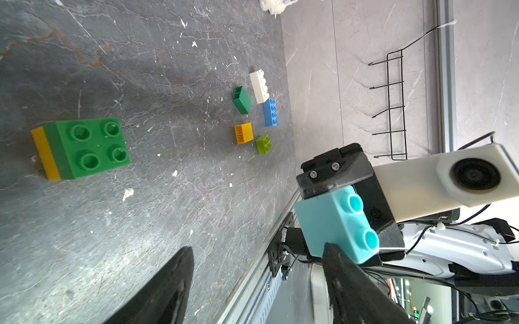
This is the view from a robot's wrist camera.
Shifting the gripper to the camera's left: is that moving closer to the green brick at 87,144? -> Yes.
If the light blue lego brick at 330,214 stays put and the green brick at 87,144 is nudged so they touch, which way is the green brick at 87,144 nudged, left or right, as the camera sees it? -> Right.
